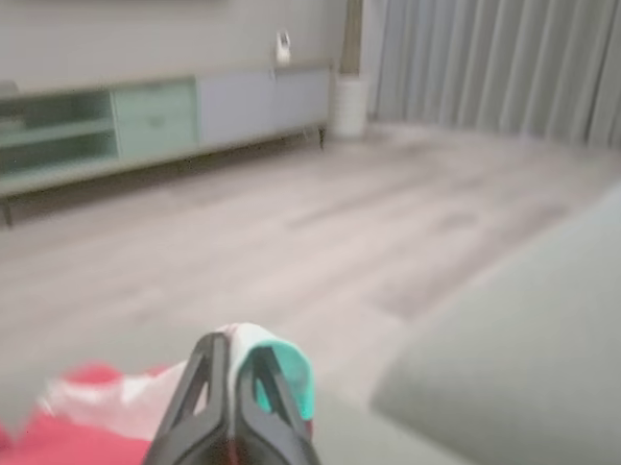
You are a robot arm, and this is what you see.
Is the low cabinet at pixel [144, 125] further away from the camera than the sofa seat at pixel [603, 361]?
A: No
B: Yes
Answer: B
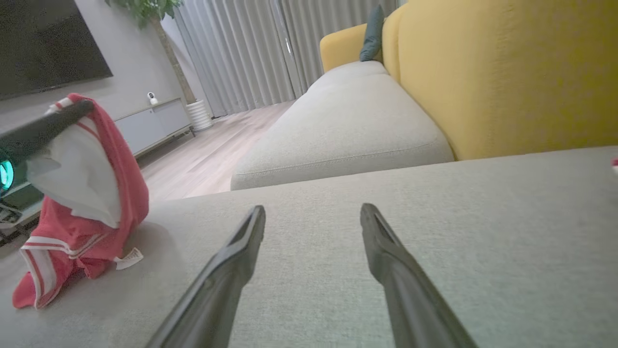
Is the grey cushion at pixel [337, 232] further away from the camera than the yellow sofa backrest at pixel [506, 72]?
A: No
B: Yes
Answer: A
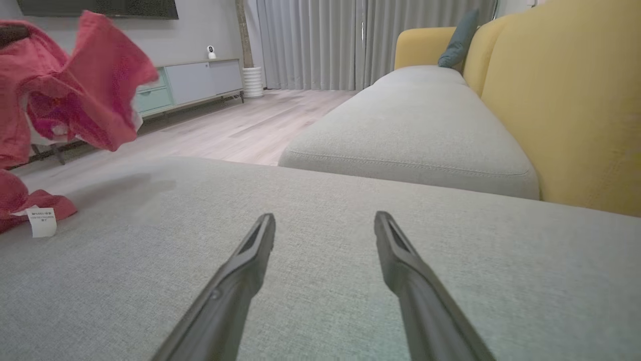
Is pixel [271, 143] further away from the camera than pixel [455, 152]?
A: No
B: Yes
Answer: B
